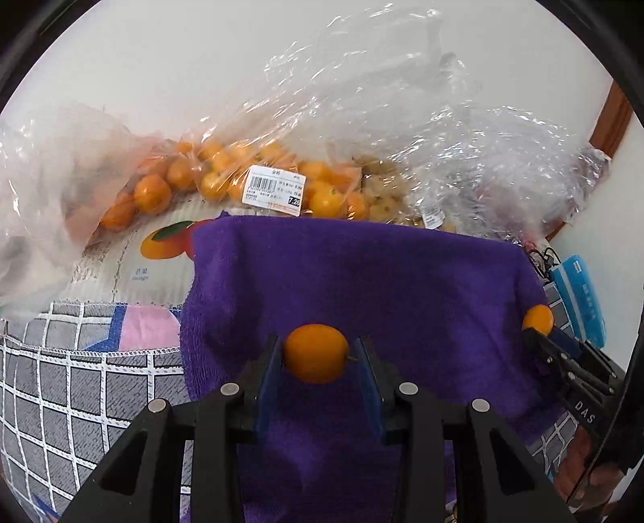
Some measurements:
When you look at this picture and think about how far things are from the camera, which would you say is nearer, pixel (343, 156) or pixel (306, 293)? Pixel (306, 293).
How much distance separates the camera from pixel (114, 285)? Roughly 15.2 cm.
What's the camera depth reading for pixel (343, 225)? Roughly 18.2 cm.
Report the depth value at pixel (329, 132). Roughly 19.7 cm.
